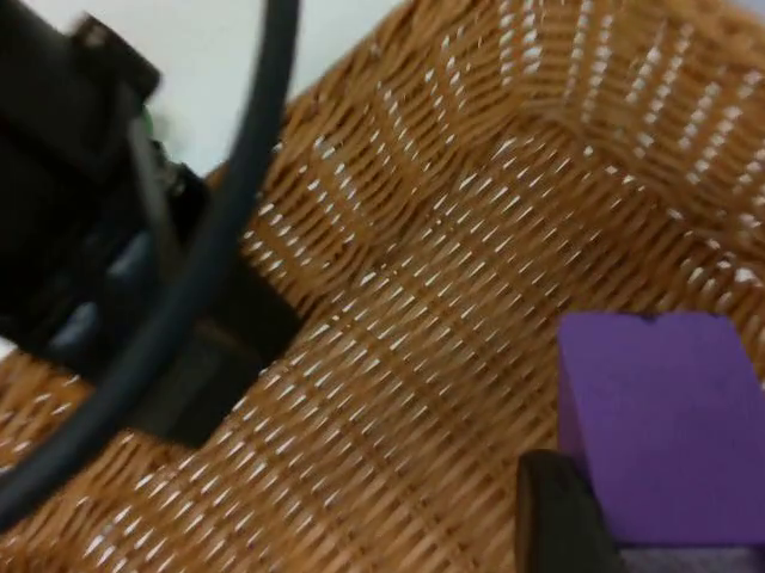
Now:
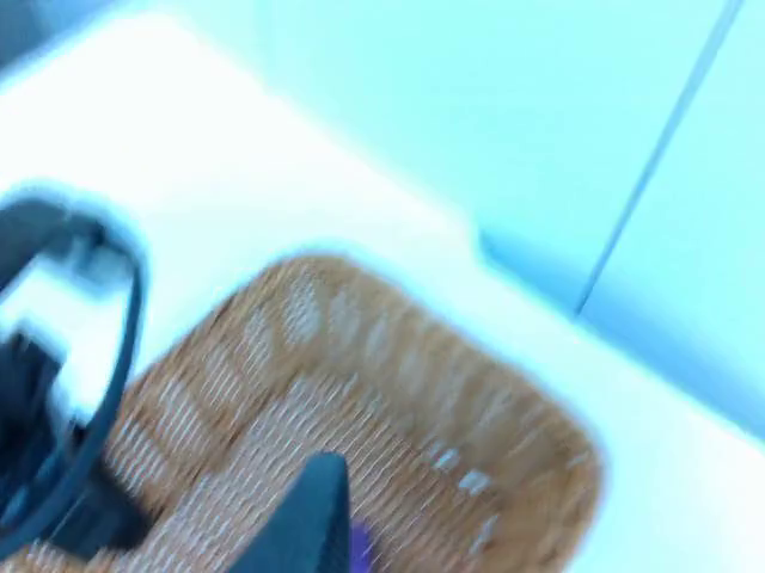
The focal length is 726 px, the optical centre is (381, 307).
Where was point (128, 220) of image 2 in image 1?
out of view
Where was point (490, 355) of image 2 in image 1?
out of view
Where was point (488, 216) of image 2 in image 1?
out of view
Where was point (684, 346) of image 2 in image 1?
out of view
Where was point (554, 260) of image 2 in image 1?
out of view
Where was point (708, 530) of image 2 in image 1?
out of view
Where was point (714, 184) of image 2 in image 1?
out of view
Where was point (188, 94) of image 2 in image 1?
out of view
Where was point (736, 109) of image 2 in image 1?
out of view
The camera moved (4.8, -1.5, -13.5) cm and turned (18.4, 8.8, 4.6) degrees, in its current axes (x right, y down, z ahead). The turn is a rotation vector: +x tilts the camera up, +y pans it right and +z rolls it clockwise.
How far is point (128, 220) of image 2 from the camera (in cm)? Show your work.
Match in image 1: out of view, so can't triangulate
Estimated depth ≈ 70.0 cm
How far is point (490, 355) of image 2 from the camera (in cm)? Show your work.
Match in image 1: out of view, so can't triangulate
Estimated depth ≈ 48.2 cm
